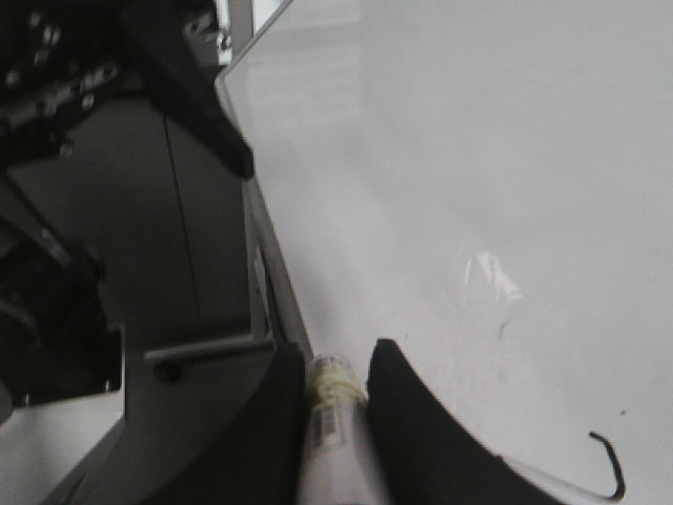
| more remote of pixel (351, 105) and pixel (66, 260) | Pixel (351, 105) |
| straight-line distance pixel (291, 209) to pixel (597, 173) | 12 inches |
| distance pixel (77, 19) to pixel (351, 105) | 14 inches |
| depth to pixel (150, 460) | 47 inches |
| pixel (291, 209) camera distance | 21 inches |
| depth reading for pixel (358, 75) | 21 inches |
